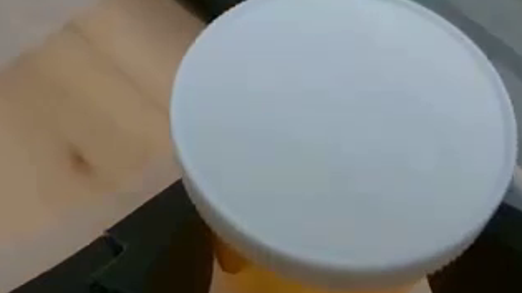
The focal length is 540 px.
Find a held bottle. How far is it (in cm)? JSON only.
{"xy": [343, 163], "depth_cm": 6.6}
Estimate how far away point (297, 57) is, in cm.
7.5
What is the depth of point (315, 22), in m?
0.08
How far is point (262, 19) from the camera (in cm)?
7.9
